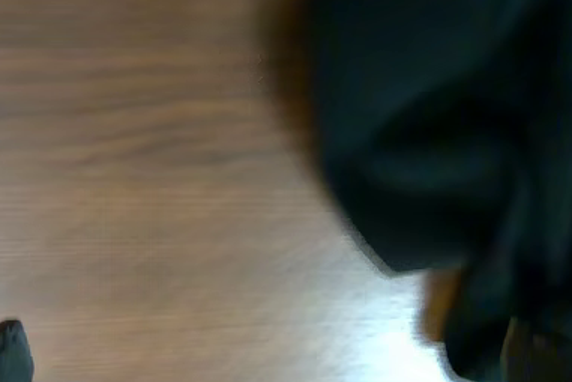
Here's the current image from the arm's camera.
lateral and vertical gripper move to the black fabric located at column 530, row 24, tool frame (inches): 3 right / 2 up
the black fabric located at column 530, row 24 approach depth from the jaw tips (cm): 9
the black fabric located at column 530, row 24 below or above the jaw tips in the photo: above
